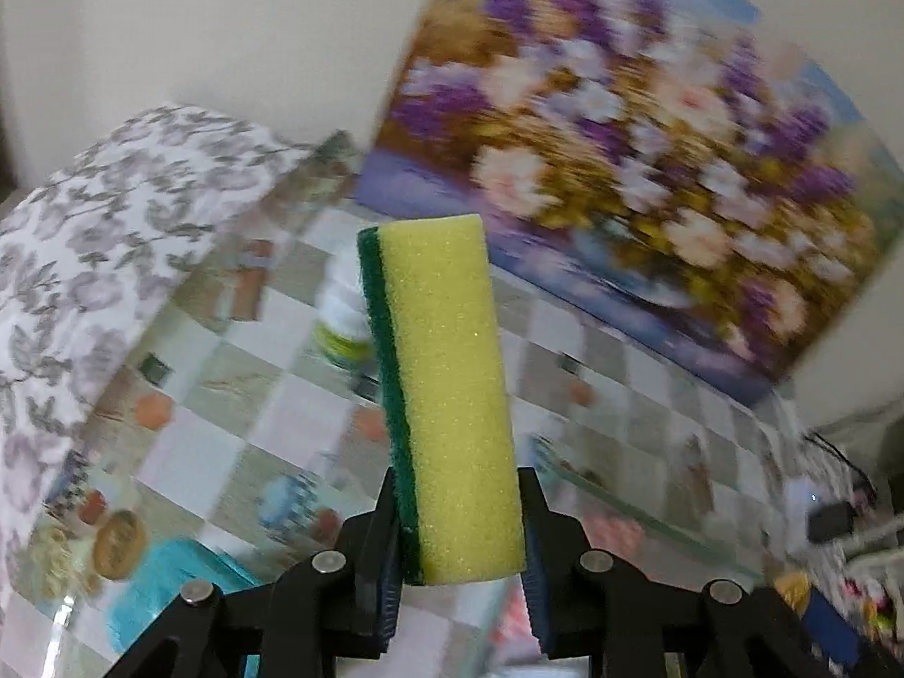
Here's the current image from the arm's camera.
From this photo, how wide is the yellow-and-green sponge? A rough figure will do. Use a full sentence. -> The real width of the yellow-and-green sponge is roughly 1 inch.
